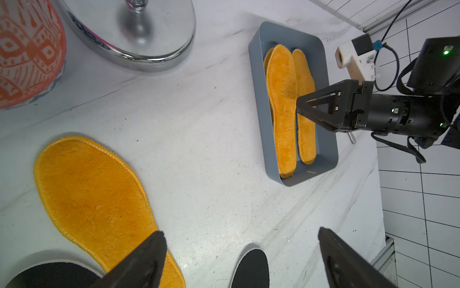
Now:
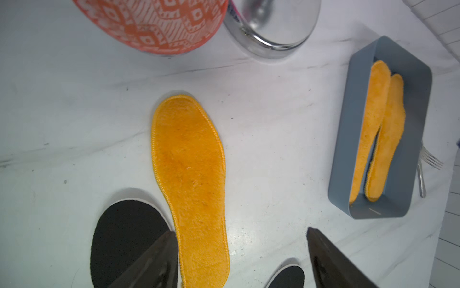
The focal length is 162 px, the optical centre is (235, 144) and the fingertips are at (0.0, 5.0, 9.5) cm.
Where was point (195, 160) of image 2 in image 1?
[104, 196]
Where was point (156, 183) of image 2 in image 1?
[64, 236]
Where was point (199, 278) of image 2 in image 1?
out of view
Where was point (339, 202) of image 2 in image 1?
[276, 177]
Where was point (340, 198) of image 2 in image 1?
[275, 174]
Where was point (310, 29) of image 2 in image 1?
[191, 32]
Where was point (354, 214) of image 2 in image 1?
[290, 183]
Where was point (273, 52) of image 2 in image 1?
[159, 65]
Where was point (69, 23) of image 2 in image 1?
out of view
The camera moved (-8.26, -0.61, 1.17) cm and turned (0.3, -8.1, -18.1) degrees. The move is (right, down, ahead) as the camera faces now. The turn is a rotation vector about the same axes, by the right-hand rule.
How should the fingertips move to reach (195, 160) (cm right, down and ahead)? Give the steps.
Same point in image 1: (104, 196)
Lens distortion: small
Corrected for the turn = (104, 196) rotated by (-0.3, 8.1, 18.1) degrees = (129, 156)
Disparity in x = 129 - 195 = -66 px
Pixels from centre = 129 - 235 = -106 px
Depth = (focal length * move right - pixels from centre * move ahead) / disparity = (162 * (-8.26) - (-106) * 1.17) / (-66) = (-1338.12 - (-124.02)) / (-66) = -1214.1 / (-66) = 18.4 cm
Right of the camera = (x - centre x) * depth / focal length = (195 - 235) * 18.4 / 162 = -4.5 cm
Down from the camera = (y - centre y) * depth / focal length = (160 - 144) * 18.4 / 162 = 1.8 cm
Offset = (right, down, depth) - fingertips = (-4.5, 1.8, 18.4) - (0.0, 5.0, 9.5) = (-4.5, -3.2, 8.9) cm
Between the fingers? no
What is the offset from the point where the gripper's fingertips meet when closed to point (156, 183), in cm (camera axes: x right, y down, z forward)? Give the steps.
Same point in image 1: (64, 236)
Lens distortion: small
Corrected for the turn = (64, 236) rotated by (-0.3, 8.1, 18.1) degrees = (89, 178)
Disparity in x = 89 - 156 = -67 px
Pixels from centre = 89 - 235 = -146 px
Depth = (focal length * move right - pixels from centre * move ahead) / disparity = (162 * (-8.26) - (-146) * 1.17) / (-67) = (-1338.12 - (-170.82)) / (-67) = -1167.3 / (-67) = 17.4 cm
Right of the camera ≈ -8.6 cm
Down from the camera ≈ 4.0 cm
Offset = (right, down, depth) - fingertips = (-8.6, 4.0, 17.4) - (0.0, 5.0, 9.5) = (-8.6, -1.0, 7.9) cm
Between the fingers? no
